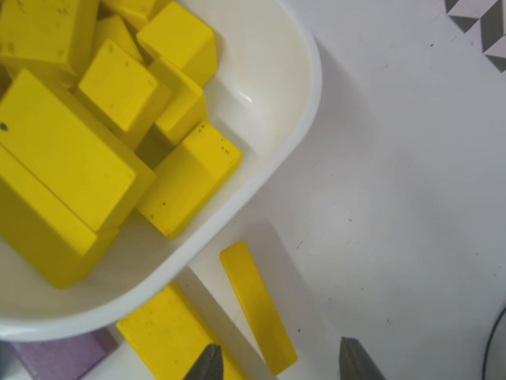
If the arm on the image's left takes whichever of the two is further left, which does it take, the long flat yellow bar or the thin yellow strip?
the long flat yellow bar
If an outpainting tool extended the scene outward past the thin yellow strip, away from the long flat yellow bar, which border would grow, left or right?
right
